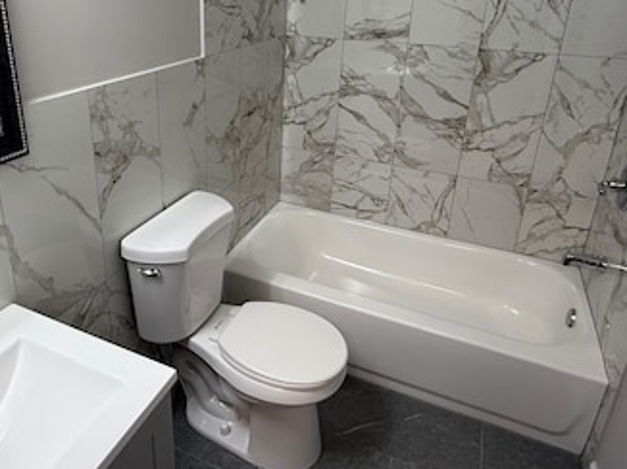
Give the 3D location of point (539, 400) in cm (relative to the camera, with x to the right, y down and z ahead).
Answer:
(76, 54, 198)

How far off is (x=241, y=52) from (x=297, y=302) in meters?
1.05

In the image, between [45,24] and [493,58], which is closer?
[45,24]

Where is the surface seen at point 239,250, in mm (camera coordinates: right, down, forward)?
(-359, 57, 2344)

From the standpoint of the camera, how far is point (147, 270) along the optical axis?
149 cm

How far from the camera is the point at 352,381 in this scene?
223 cm

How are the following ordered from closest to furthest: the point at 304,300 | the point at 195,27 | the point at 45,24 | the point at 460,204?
the point at 45,24 → the point at 195,27 → the point at 304,300 → the point at 460,204

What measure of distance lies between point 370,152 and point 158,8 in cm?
138

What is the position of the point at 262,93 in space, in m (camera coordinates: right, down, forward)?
(-0.24, -0.67, 2.23)

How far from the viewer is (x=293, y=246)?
2.64m

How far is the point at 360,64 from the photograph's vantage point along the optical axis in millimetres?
2320

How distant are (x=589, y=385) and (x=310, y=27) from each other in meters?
1.78

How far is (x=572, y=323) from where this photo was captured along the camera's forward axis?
2.18 metres

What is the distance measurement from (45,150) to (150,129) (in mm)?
403

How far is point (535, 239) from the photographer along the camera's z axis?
2458 mm

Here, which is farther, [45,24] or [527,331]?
[527,331]

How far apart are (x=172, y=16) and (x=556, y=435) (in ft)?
6.47

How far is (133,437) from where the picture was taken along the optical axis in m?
0.96

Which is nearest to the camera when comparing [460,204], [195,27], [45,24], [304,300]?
[45,24]

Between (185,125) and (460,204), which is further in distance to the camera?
(460,204)

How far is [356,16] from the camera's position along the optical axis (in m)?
2.22

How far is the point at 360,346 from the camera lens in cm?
212

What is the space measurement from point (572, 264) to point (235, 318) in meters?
1.47
